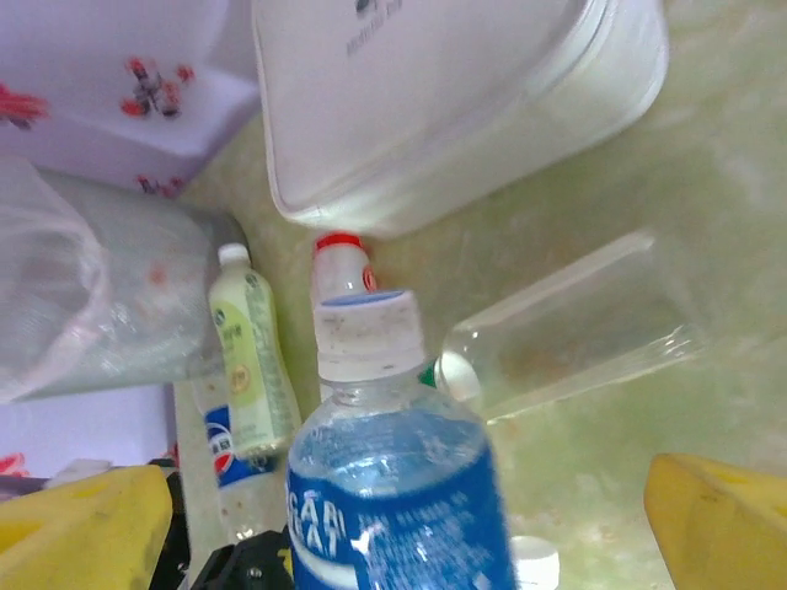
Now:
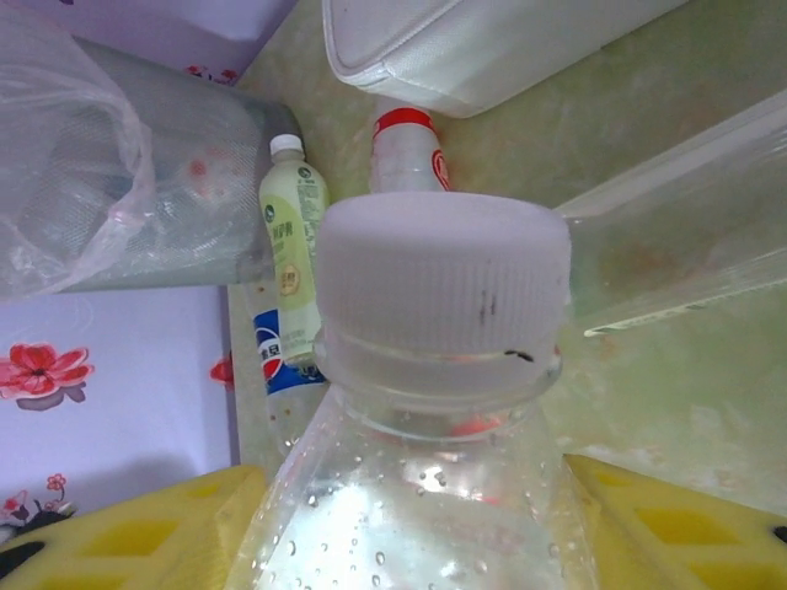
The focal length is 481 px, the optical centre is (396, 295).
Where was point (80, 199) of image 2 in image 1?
[39, 317]
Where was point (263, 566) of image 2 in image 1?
moved
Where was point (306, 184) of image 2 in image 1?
[253, 290]
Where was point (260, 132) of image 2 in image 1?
[208, 241]
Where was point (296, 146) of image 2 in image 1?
[243, 254]
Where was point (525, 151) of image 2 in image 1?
[438, 268]
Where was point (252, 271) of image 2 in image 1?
[202, 369]
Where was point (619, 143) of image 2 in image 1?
[506, 266]
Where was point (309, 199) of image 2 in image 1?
[256, 304]
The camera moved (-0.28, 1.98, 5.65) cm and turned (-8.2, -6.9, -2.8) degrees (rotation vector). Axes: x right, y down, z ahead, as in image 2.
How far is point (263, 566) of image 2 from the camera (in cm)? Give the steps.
In image 1: it moved, so can't triangulate
Depth by eye ≈ 7.7 cm
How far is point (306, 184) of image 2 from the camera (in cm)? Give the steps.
In image 1: (253, 290)
Lens distortion: small
Without the rotation = (253, 290) rotated by (8.2, 6.9, 2.8) degrees = (315, 216)
Parallax in y = 216 − 184 = 32 px
Pixels from centre = 216 − 295 = -79 px
Depth = (focal length × move down − pixels from centre × move ahead) / parallax = (481 × 1.98 − (-79) × 5.65) / 32 = (952.38 − (-446.35)) / 32 = 1398.73 / 32 = 43.7 cm
